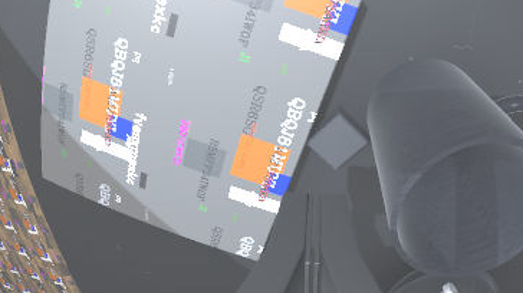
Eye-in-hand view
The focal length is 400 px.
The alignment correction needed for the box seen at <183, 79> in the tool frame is 78 millimetres left and 14 millimetres up.
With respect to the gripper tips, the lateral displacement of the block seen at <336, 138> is 12 millimetres right.
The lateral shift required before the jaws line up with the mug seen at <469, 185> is 90 millimetres right.
